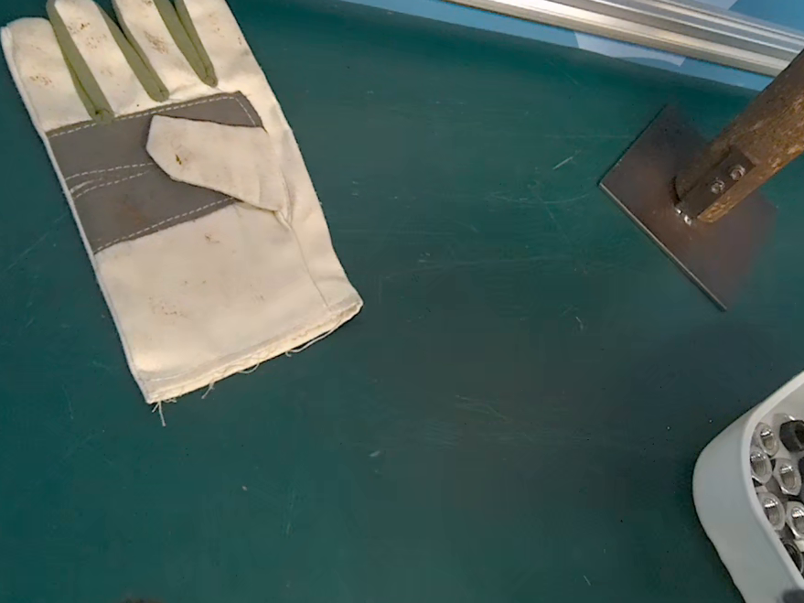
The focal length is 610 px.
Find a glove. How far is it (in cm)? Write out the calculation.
Pixel: (152, 103)
Endpoints: (117, 23), (257, 363)
Span in pixels = sqrt((257 - 117)^2 + (363 - 23)^2) = 368 px
True span ≈ 22.2 cm
Depth = focal length * true span / span in pixels = 610 * 22.2 / 368 = 36.8 cm
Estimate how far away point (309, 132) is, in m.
0.411
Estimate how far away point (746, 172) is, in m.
0.456
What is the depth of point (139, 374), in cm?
31.3
